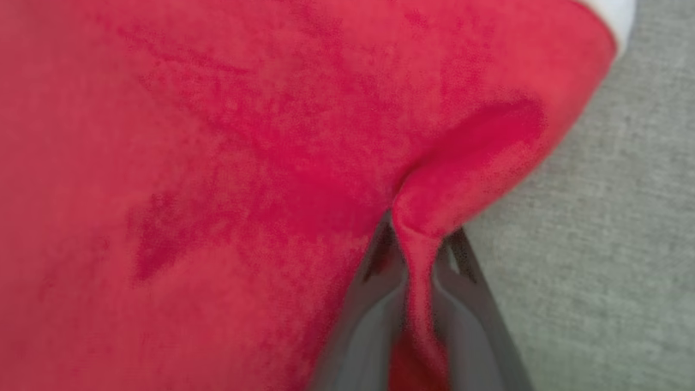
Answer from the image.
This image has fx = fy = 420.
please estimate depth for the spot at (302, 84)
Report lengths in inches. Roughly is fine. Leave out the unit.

4

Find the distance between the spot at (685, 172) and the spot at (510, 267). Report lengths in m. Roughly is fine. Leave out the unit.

0.05

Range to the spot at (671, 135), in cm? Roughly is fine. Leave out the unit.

9

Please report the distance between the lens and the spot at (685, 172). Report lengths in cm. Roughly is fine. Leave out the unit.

9

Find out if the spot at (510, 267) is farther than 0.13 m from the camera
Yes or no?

No

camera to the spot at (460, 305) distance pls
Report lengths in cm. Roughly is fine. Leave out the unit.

7

